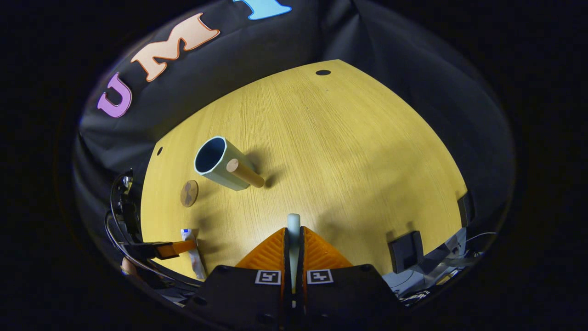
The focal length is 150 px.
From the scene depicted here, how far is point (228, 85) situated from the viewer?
0.505 meters

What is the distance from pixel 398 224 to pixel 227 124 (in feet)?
1.707

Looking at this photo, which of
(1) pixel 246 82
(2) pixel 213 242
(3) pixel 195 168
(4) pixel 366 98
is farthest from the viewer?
(1) pixel 246 82

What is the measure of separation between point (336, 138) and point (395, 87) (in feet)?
2.138

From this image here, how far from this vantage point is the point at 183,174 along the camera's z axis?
0.380 m

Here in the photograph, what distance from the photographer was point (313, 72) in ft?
1.468

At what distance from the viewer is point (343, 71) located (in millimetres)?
414

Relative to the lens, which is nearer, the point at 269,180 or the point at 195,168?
the point at 195,168

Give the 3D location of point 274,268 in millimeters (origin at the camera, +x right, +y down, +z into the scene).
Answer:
(-12, 71, 73)

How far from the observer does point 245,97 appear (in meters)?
0.470

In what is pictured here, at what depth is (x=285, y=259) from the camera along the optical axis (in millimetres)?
83

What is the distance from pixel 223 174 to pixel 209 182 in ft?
0.472

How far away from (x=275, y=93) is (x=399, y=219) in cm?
51.1

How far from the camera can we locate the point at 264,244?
0.105 m

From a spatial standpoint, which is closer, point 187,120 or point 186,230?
point 186,230

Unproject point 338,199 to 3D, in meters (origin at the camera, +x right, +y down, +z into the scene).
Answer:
(0.075, 0.058, 0.238)

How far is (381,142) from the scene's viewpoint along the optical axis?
0.260 metres
